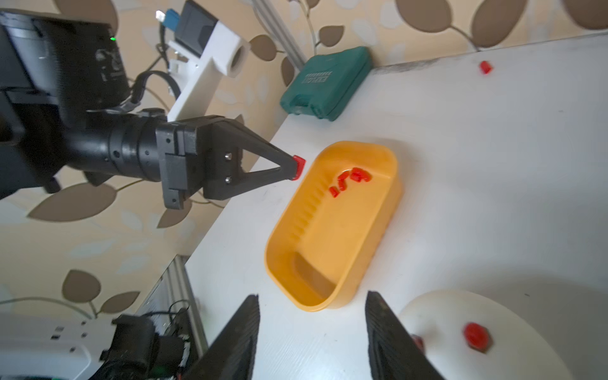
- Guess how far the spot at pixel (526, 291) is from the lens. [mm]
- The spot at pixel (526, 291) sits about 210 mm away.
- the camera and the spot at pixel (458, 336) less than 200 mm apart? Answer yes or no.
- yes
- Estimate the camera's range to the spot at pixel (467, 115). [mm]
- Close to 338 mm.
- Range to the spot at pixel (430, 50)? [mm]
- The camera is 454 mm from the spot at pixel (430, 50).
